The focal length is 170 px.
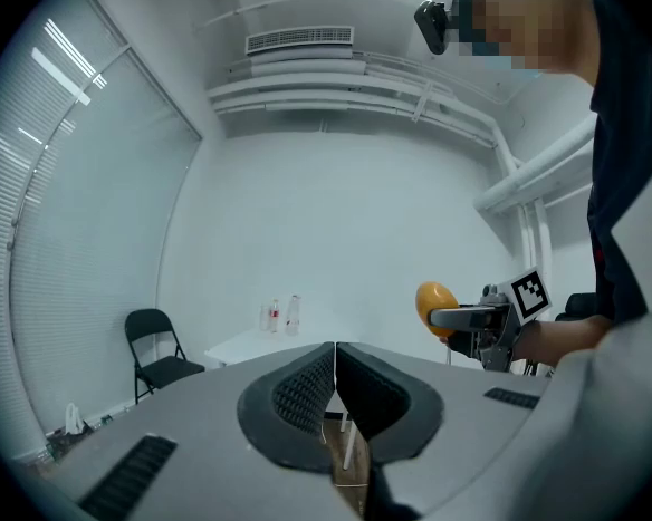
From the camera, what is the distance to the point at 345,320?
4.102ft

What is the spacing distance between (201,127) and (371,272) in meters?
2.20

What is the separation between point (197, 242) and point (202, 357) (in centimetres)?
107.2

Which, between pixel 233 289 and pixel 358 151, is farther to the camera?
pixel 358 151

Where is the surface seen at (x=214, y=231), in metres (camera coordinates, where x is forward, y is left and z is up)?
(1.419, 1.042, 0.270)

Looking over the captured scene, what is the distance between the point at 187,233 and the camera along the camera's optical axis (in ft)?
4.64

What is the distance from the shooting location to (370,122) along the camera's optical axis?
1.58 m

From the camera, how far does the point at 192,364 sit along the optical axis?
105.5 centimetres

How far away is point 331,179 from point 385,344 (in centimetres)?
150.3

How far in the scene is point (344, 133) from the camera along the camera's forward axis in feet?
5.11

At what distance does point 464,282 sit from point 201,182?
2782 millimetres

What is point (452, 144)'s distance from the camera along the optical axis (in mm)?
1516

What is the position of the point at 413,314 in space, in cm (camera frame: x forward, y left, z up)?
(123.5, -71.0, -44.0)

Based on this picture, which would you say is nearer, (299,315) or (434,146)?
(299,315)

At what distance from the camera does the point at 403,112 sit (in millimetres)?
1237

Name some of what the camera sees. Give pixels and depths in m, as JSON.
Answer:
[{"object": "potato", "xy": [432, 307], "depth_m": 0.232}]

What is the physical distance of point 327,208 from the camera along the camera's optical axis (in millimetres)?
1408
